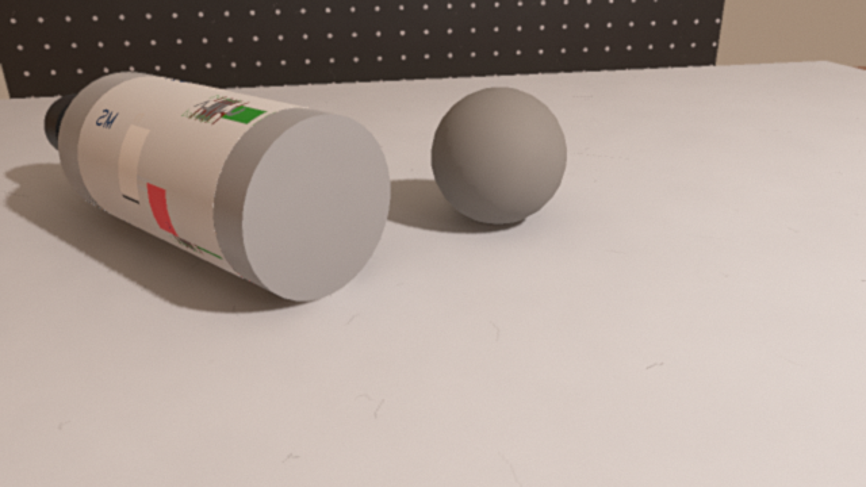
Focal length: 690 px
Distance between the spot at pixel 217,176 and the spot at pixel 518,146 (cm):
10.9
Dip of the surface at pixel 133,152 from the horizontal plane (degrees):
64
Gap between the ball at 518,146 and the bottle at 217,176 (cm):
3.2
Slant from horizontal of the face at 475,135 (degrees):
59
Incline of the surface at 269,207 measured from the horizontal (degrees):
90
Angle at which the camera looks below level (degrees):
24
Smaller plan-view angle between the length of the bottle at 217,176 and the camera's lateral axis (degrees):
41
